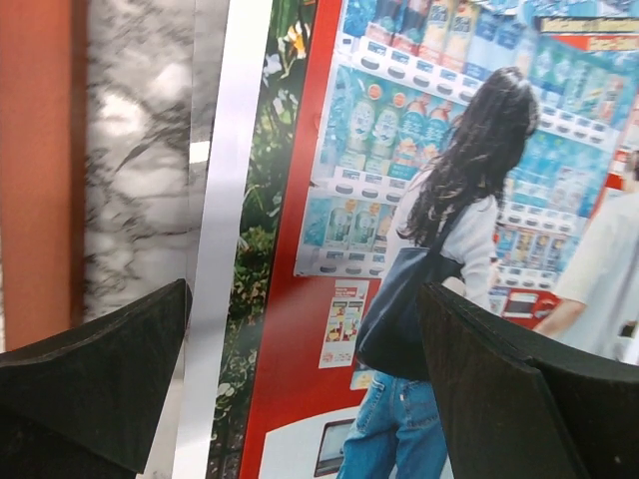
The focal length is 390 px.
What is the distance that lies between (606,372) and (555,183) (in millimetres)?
168

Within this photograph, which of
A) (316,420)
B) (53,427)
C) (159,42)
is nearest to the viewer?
(53,427)

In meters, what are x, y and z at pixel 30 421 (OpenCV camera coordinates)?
(-0.050, 0.030, 0.066)

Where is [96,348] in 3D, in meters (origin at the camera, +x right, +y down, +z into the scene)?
(-0.050, 0.023, 0.086)

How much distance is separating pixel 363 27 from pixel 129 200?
114 millimetres

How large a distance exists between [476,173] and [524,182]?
0.031 meters

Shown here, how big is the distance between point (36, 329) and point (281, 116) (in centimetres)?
11.9

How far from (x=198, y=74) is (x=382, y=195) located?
88 millimetres

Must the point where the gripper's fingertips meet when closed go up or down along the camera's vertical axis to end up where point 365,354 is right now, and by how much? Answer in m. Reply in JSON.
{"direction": "down", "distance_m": 0.035}

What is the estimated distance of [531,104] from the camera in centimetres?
18.6

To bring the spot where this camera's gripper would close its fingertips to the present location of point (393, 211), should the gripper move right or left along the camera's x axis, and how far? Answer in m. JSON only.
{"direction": "right", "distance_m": 0.038}

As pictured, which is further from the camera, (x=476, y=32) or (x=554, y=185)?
(x=554, y=185)

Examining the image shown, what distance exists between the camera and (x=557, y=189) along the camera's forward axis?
0.675 feet

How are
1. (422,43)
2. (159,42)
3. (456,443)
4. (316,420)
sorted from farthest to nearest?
(316,420)
(422,43)
(159,42)
(456,443)

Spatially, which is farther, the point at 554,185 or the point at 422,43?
the point at 554,185

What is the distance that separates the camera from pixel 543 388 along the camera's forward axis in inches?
2.65

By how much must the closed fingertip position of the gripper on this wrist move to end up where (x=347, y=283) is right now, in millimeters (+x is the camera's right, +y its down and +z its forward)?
(18, -1, 26)

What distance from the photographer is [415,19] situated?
0.157 meters

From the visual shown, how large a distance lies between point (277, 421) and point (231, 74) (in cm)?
14.8

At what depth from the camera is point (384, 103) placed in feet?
0.530

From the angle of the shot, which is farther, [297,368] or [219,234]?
[297,368]

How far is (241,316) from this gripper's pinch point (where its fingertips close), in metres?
0.030

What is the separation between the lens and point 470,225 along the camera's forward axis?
19.3 cm

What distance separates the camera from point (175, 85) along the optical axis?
0.477ft

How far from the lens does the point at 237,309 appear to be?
0.156 m

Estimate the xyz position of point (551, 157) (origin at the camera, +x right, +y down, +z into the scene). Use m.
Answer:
(0.118, -0.045, 0.199)

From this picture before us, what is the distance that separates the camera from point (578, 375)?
61mm
